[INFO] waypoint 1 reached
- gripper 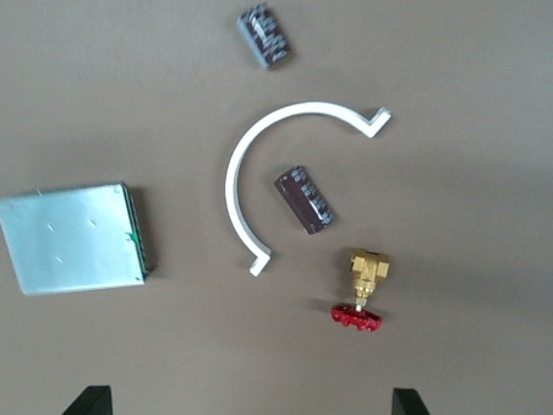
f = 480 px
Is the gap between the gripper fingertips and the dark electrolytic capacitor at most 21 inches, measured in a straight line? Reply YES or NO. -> YES
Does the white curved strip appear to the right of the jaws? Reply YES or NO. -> YES
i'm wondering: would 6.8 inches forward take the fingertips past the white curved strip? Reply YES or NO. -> NO
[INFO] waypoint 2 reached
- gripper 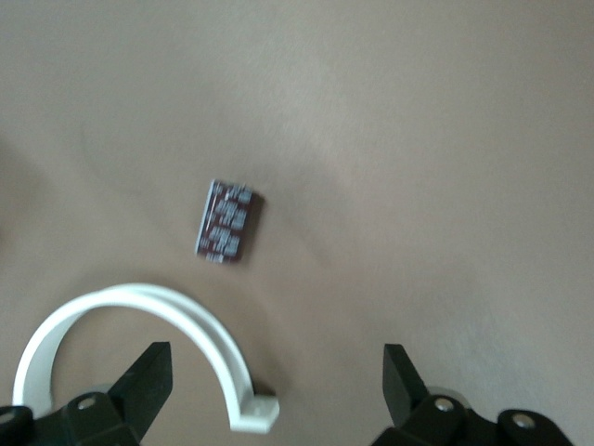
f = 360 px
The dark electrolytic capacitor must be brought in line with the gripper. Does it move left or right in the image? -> Right
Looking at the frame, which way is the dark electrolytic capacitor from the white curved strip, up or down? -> Up
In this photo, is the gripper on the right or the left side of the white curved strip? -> Right
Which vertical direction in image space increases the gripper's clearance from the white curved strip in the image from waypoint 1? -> Down
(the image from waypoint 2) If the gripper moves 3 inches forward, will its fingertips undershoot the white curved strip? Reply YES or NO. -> NO
